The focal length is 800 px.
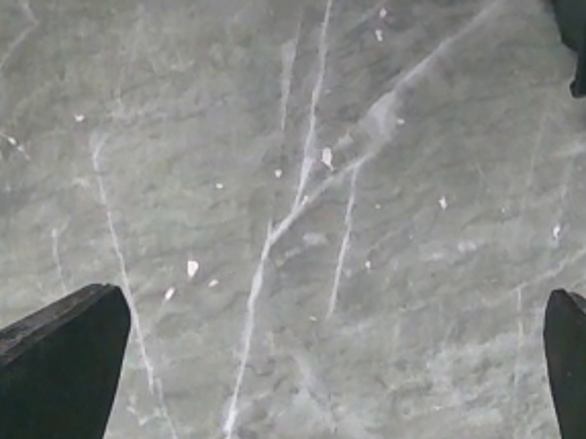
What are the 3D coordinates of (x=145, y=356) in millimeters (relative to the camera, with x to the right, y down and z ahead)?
(-56, 52, 313)

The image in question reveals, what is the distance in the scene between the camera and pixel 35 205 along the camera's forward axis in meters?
0.32

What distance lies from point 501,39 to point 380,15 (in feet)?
0.16

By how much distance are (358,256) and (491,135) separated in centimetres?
7.1

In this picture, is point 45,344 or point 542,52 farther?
point 542,52

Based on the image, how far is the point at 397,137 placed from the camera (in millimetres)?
313

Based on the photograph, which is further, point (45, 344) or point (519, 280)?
point (519, 280)

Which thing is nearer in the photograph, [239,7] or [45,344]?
[45,344]

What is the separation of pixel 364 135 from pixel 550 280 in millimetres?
94

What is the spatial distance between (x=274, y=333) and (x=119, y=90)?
0.11 metres

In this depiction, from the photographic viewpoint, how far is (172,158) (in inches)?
12.38

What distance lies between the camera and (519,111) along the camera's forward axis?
313mm

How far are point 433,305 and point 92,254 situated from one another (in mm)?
133

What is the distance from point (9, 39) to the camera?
316 mm

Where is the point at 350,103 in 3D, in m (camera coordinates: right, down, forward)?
(0.023, -0.046, 0.314)

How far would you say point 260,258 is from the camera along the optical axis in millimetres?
313

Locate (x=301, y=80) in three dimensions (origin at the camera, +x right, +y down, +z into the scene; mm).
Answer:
(4, -54, 314)

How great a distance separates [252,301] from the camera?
1.026ft

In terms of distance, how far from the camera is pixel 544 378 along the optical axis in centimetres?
31.0

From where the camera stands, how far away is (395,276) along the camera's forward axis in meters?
0.31

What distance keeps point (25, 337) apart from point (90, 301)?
2.2 cm
